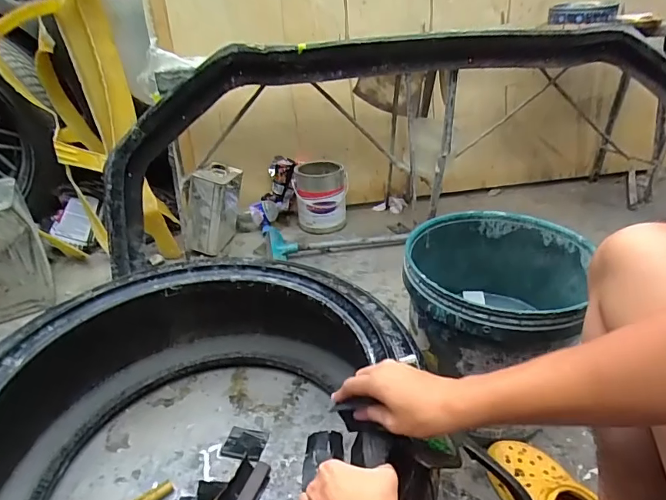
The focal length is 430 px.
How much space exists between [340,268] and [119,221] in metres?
0.61

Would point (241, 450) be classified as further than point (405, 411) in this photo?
Yes

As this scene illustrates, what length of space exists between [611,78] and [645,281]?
1.46 meters

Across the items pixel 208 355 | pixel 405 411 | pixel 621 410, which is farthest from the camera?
pixel 208 355

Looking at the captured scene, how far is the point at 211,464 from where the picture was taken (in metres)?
0.76

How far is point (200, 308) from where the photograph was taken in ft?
2.98

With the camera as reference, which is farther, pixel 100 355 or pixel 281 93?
pixel 281 93

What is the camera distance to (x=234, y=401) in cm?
86.9

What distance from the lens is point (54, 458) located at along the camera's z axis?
2.478 feet

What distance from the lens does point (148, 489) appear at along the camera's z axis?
0.72 m

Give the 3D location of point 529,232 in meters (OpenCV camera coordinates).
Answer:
(0.365, -0.032, 0.808)

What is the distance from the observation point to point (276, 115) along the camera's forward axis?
51.70 inches

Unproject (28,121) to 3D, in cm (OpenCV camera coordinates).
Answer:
(-91.0, -38.4, 129.7)

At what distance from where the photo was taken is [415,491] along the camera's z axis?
45.8cm

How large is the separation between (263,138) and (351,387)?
3.655 feet

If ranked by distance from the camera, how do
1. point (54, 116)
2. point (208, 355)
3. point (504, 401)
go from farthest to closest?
point (54, 116) > point (208, 355) > point (504, 401)

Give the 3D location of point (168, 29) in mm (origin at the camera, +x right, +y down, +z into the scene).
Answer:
(-518, -695, 1371)

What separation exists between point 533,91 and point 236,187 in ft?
3.88

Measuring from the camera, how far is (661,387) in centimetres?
31.6

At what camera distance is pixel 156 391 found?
897 millimetres

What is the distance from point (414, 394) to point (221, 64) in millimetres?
965

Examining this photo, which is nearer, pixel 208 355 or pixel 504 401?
pixel 504 401

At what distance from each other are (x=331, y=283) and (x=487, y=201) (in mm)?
1122
